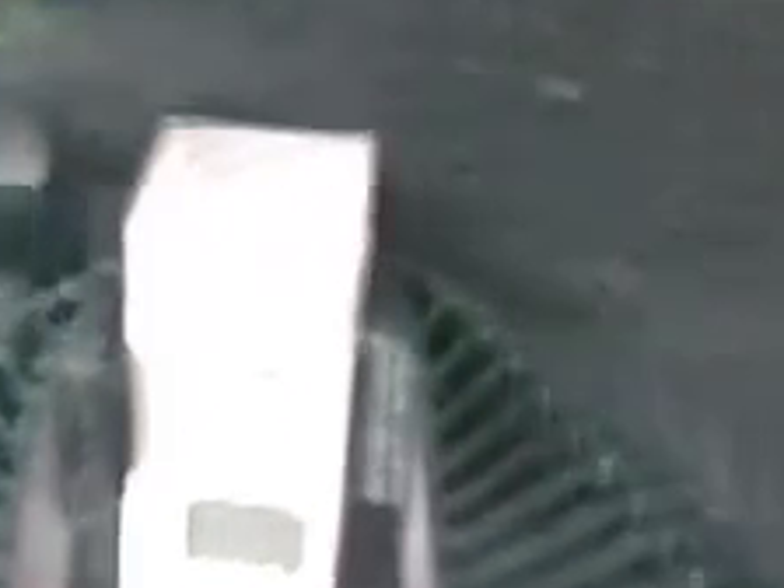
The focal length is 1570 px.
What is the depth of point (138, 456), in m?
0.124
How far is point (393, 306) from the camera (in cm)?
12.1
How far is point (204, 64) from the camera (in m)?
0.120
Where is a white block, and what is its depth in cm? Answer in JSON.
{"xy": [197, 232], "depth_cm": 11.5}
